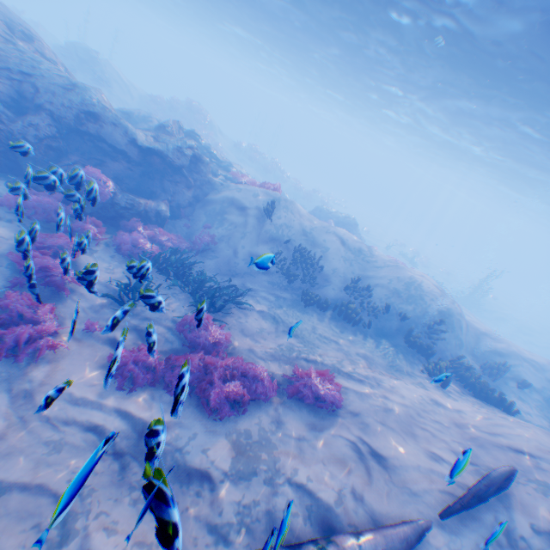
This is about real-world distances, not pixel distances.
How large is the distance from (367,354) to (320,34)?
870 inches

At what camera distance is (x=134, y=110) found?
16281 mm

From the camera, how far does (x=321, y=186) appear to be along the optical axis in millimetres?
61906

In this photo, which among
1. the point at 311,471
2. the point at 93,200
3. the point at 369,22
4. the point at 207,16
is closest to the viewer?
the point at 311,471

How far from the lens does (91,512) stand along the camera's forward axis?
4445 millimetres

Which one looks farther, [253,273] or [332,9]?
[332,9]

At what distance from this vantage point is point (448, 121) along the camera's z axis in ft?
76.1

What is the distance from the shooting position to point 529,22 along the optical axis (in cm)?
944

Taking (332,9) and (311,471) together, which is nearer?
(311,471)

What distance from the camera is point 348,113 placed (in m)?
43.5

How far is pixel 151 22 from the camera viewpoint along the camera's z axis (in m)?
59.8

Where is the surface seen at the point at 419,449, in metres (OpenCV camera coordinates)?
(3.35, 4.04, 6.36)

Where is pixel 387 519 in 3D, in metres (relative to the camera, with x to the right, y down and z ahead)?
(2.08, 4.53, 5.10)

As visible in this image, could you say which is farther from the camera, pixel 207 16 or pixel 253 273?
pixel 207 16

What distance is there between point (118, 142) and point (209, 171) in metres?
4.34

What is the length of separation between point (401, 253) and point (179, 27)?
52471mm

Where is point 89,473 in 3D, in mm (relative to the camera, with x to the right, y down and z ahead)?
(-1179, 1261, 1751)

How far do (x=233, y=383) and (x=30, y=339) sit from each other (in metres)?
4.54

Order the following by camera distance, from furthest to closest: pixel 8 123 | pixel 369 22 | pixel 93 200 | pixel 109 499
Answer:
pixel 369 22
pixel 8 123
pixel 93 200
pixel 109 499

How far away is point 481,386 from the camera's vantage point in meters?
10.1

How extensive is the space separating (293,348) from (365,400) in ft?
8.88

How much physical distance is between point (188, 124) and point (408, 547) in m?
34.3

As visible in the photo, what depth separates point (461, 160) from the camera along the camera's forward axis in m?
34.3
